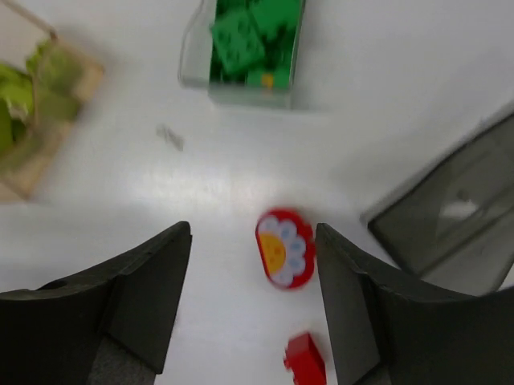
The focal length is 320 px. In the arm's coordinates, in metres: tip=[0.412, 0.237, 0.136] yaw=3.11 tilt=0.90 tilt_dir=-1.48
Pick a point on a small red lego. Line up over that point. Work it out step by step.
Small red lego: at (303, 360)
Going straight down, the gripper lands at: (276, 218)
Gap right in the image ≈ 0.019 m
Gap up in the image ≈ -0.109 m
Image right, in the arm's axes = (cos(yaw), sin(yaw)) = (cos(3.11), sin(3.11)) = (-1.000, 0.032)
Image up, in the arm's axes = (-sin(yaw), cos(yaw)) = (-0.032, -1.000)
Move = gap right × image right + gap up × image up = 0.019 × (-1.000, 0.032) + (-0.109) × (-0.032, -1.000) = (-0.016, 0.110) m
Target = tip + move = (0.412, 0.237) + (-0.016, 0.110) = (0.396, 0.347) m
Distance to move = √((-0.016)² + 0.110²) = 0.111 m
Lined up to begin with (within 0.02 m)? 0.111 ≥ 0.02, so no
